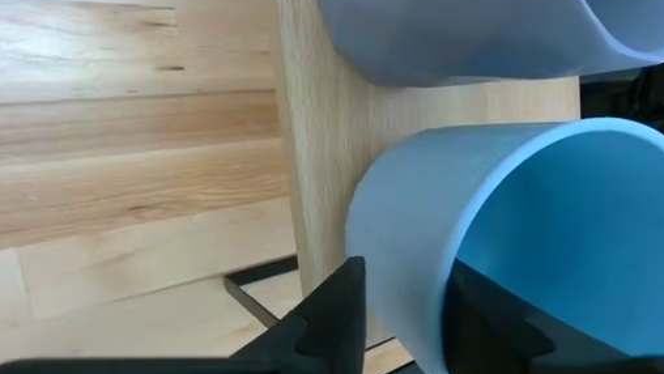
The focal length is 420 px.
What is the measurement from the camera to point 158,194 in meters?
0.27

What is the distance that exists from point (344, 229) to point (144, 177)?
15.7cm

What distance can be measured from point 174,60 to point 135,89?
31 mm

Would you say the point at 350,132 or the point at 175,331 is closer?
the point at 350,132

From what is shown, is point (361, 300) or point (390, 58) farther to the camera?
point (390, 58)

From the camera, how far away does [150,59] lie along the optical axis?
270 mm

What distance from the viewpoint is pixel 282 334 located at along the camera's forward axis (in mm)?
65

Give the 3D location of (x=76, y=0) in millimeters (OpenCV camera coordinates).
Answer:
(-144, -105, 250)

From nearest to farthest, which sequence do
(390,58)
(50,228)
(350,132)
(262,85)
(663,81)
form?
(390,58) → (350,132) → (50,228) → (262,85) → (663,81)

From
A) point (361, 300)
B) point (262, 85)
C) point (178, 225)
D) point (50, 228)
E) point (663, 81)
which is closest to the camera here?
point (361, 300)

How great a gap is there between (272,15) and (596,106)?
0.42 metres

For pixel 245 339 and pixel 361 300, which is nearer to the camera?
pixel 361 300

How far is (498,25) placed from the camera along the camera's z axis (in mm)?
101

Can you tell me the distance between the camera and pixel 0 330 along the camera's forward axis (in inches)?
9.29

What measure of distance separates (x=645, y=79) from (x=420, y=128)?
0.34 metres

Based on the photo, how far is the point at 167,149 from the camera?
27.6 centimetres

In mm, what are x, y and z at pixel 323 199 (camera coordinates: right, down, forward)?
(-3, 5, 168)

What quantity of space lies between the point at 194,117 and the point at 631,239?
25.0cm

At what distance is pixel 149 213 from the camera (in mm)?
271

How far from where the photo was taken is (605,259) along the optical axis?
0.453ft

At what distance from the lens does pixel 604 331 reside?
133 millimetres

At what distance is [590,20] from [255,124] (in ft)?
0.80

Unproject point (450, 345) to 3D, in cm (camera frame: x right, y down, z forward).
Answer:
(2.5, 3.4, 8.8)
